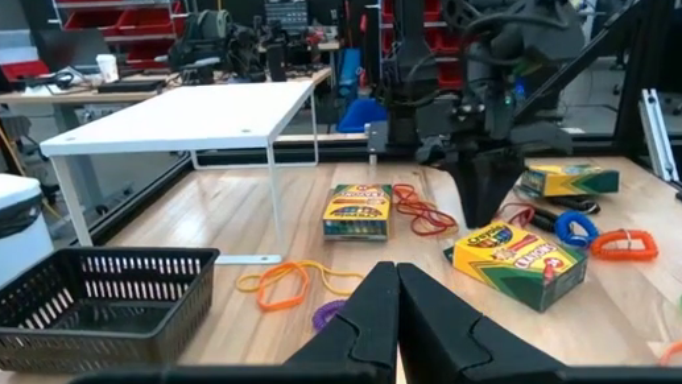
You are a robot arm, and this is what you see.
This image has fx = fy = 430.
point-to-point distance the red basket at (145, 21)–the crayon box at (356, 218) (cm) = 377.8
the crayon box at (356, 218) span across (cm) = 7.4
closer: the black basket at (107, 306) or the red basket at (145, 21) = black basket
